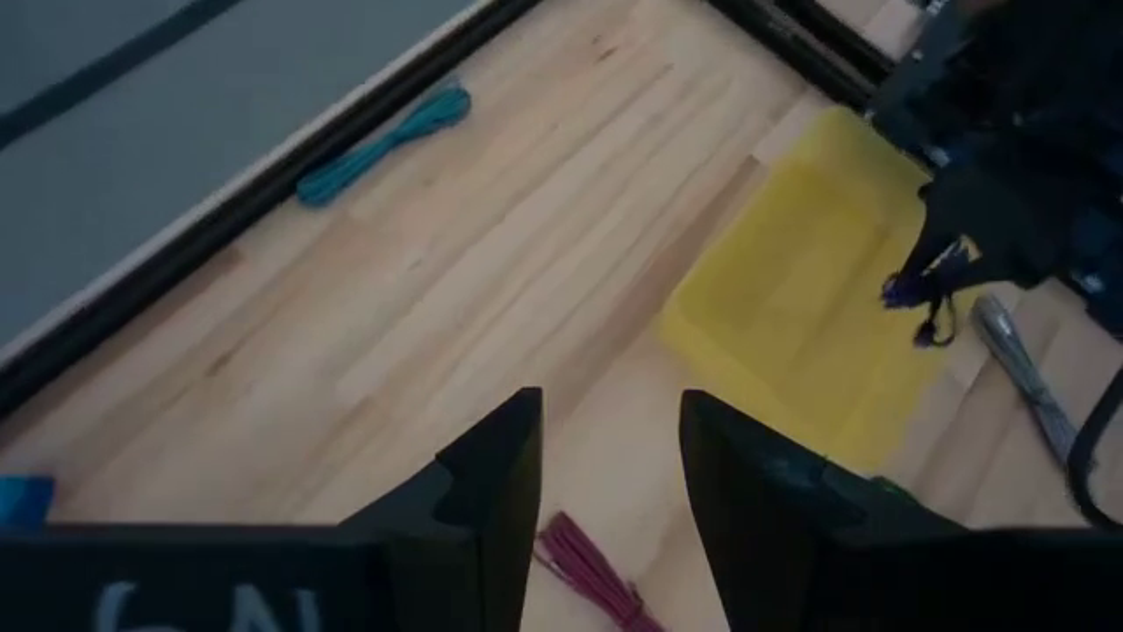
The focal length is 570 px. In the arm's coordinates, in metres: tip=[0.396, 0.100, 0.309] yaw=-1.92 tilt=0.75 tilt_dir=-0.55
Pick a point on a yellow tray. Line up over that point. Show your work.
Yellow tray: at (778, 325)
Where the gripper would land: (500, 512)
Gap right in the image ~ 0.227 m
Gap up in the image ~ 0.151 m
Image right, in the arm's axes = (cos(yaw), sin(yaw)) = (cos(-1.92), sin(-1.92)) = (-0.342, -0.940)
Image up, in the arm's axes = (-sin(yaw), cos(yaw)) = (0.940, -0.342)
Move = gap right * image right + gap up * image up = 0.227 * (-0.342, -0.940) + 0.151 * (0.940, -0.342) = (0.064, -0.265) m
Target = tip + move = (0.396, 0.100) + (0.064, -0.265) = (0.460, -0.165) m
Distance to move = sqrt(0.064**2 + (-0.265)**2) = 0.273 m
Lined up before moving (within 0.02 m)? 0.273 >= 0.02, so no
